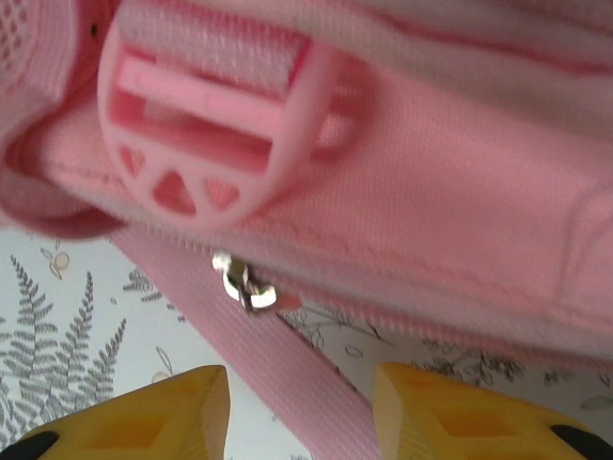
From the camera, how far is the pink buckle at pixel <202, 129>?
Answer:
6.6 centimeters
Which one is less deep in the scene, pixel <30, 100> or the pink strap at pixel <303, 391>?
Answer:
Pixel <30, 100>
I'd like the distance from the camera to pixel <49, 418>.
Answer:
16.6 centimeters
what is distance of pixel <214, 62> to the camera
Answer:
5.9 centimeters
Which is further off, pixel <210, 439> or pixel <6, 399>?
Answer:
Pixel <6, 399>
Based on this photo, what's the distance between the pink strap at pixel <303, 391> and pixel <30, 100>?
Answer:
12.1 centimeters
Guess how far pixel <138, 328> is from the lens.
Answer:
16.8 centimeters
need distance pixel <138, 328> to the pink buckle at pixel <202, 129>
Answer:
12.8 centimeters
